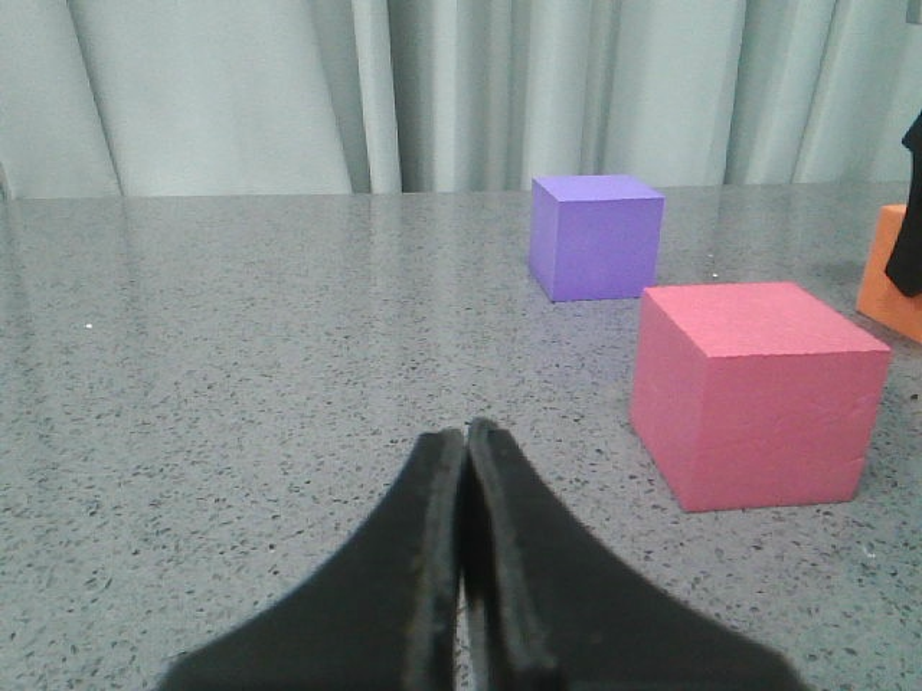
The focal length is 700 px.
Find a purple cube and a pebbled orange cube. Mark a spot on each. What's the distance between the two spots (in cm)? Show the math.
Purple cube: pixel (594, 222), depth ≈ 39.0 cm
Pebbled orange cube: pixel (882, 303), depth ≈ 37.9 cm
Gap in the image plane ≈ 15.7 cm
Depth gap = 39.0 - 37.9 = 1.1 cm
Distance = sqrt(gap in the image plane^2 + depth gap^2) = sqrt(15.7^2 + 1.1^2) = 15.7 cm
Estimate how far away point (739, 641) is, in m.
0.06
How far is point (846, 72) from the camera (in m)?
0.65
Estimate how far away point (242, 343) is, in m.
0.35
